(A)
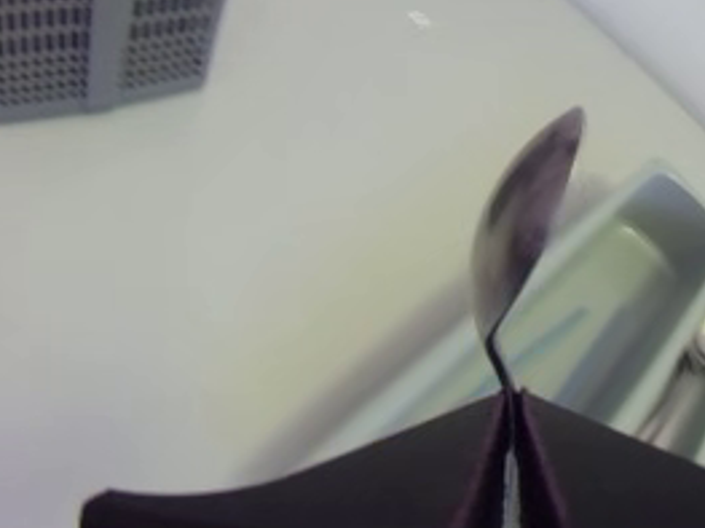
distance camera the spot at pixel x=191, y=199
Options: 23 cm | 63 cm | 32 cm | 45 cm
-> 32 cm
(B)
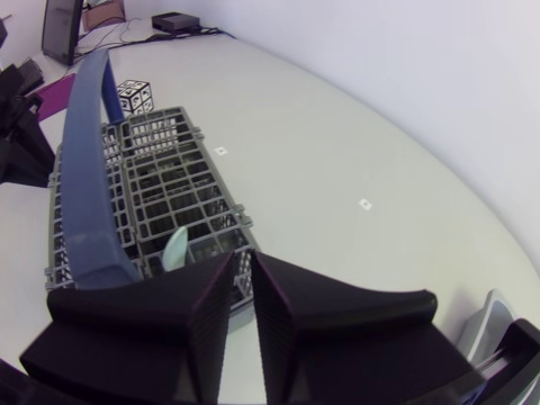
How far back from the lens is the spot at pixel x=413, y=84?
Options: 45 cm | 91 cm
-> 45 cm
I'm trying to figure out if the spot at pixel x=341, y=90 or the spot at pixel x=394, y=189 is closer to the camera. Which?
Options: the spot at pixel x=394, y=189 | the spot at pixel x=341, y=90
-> the spot at pixel x=394, y=189
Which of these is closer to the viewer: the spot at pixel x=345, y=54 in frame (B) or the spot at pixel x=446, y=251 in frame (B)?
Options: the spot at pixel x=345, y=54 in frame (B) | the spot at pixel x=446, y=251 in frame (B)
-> the spot at pixel x=446, y=251 in frame (B)
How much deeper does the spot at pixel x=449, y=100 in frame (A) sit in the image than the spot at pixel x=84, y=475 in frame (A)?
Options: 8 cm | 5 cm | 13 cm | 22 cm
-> 22 cm
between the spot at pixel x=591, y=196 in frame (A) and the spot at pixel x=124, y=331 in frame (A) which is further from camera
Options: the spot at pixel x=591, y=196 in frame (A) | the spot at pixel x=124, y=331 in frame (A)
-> the spot at pixel x=591, y=196 in frame (A)
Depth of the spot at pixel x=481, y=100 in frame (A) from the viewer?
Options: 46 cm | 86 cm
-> 46 cm
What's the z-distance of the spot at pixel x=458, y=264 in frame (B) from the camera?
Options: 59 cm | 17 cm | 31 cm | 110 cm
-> 31 cm
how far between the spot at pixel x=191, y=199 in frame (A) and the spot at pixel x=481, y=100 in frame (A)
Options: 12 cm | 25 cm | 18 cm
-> 25 cm
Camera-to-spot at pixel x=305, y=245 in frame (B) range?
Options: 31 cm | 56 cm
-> 31 cm
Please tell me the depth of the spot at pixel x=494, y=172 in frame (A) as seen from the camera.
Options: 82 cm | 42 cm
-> 42 cm
